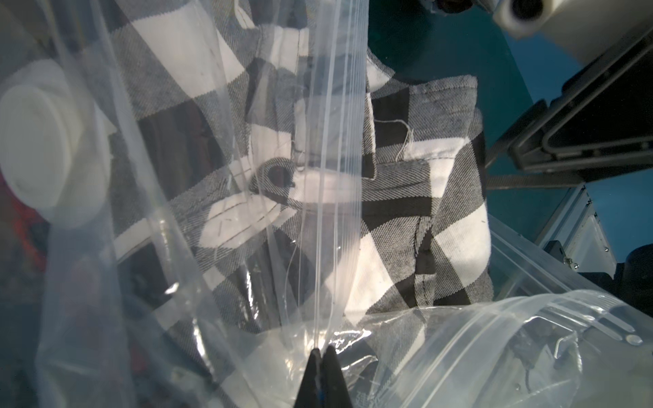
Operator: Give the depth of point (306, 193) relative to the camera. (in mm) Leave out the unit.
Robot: 148
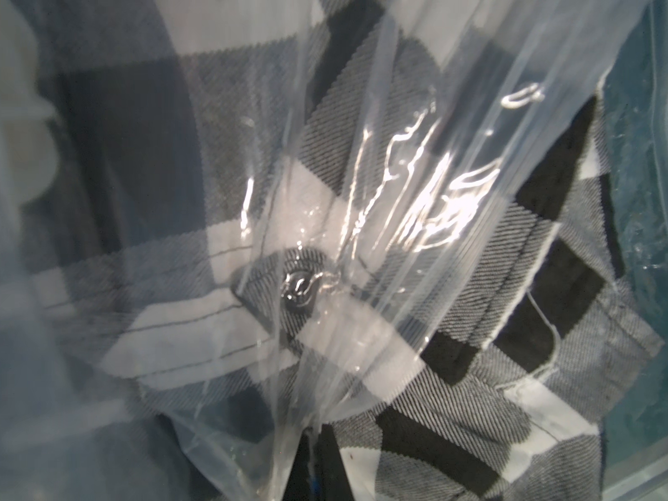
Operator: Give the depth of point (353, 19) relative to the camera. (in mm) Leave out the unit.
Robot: 71
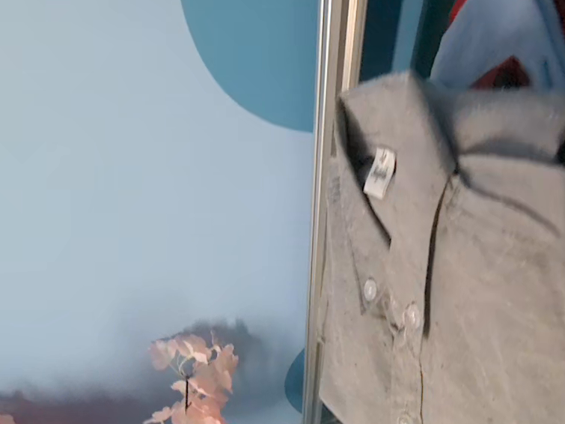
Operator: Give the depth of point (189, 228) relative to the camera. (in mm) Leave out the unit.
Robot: 620
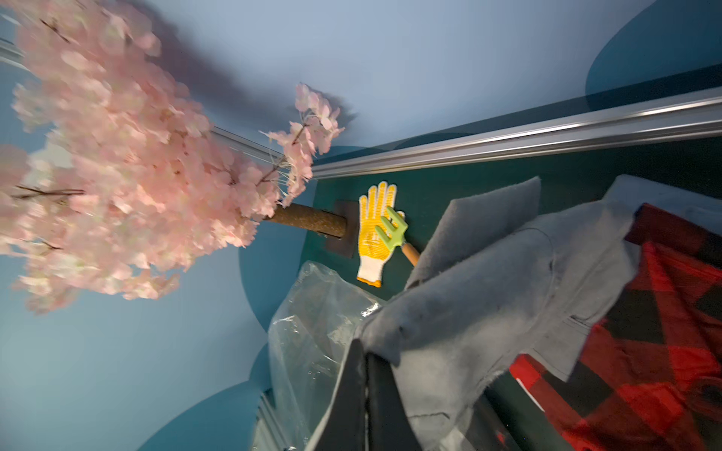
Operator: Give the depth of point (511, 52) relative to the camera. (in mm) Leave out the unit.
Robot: 281
